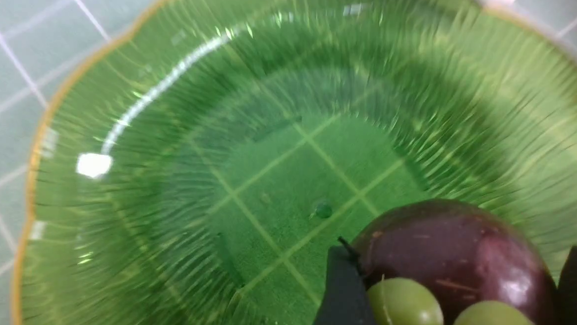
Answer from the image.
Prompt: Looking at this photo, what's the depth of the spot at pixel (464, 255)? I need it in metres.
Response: 0.102 m

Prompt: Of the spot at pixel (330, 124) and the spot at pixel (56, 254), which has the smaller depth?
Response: the spot at pixel (56, 254)

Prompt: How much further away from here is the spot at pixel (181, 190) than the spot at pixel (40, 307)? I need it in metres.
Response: 0.036 m

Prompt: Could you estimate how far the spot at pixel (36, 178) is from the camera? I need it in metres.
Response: 0.195 m

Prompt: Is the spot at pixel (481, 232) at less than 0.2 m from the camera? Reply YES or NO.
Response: YES

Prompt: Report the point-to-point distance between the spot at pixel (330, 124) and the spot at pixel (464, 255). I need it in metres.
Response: 0.134 m

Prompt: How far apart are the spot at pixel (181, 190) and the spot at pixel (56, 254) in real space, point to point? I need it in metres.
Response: 0.060 m

